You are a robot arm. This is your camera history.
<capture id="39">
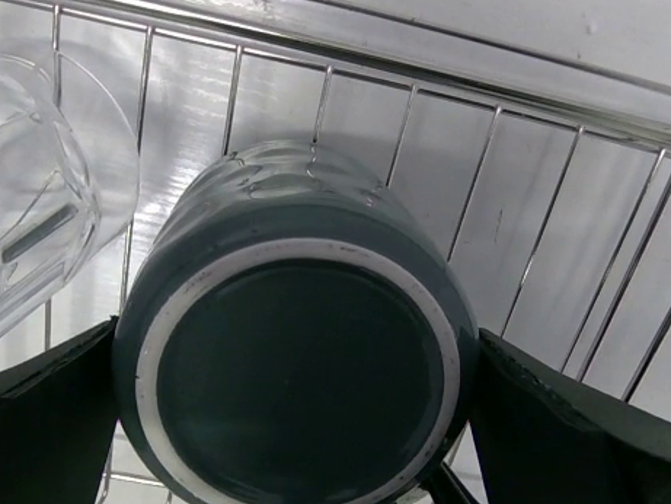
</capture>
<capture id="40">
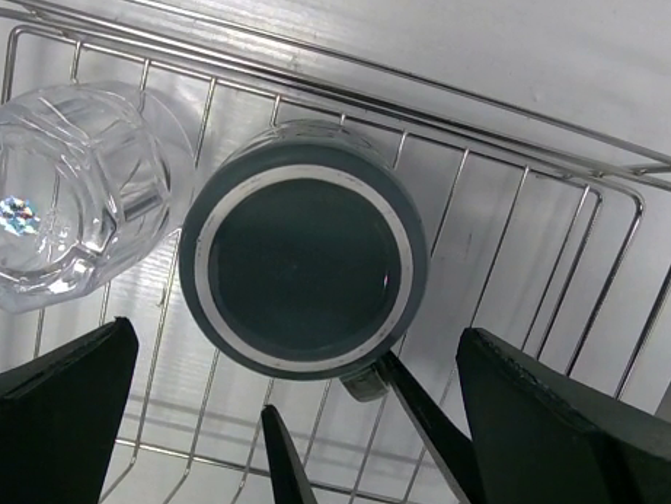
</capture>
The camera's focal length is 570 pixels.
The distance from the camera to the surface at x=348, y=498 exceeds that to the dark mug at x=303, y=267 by 159 millimeters.
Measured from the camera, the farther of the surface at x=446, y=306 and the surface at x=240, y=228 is the surface at x=446, y=306.
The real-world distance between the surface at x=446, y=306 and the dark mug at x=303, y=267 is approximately 148 millimeters.
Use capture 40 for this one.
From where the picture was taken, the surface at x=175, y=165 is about 284 millimeters away.
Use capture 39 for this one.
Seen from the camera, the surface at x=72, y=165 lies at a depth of 159 millimeters.
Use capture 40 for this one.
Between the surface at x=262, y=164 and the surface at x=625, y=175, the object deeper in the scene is the surface at x=625, y=175.
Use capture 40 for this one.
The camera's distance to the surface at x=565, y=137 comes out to 290 millimeters.
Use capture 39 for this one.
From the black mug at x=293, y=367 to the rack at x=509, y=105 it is 152 millimeters.
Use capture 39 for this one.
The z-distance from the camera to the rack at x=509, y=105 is 221 millimeters.
